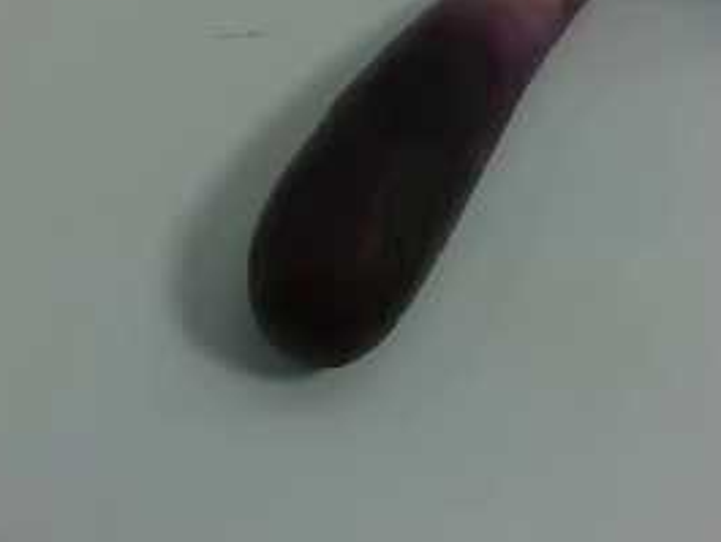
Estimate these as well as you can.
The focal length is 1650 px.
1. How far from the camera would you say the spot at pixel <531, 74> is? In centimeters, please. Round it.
43 centimeters
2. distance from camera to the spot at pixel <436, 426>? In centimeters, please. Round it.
40 centimeters
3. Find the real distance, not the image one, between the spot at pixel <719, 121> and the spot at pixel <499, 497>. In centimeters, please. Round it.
13 centimeters
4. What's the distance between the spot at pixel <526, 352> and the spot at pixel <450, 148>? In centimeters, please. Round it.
5 centimeters
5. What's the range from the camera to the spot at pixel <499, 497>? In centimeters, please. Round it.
39 centimeters
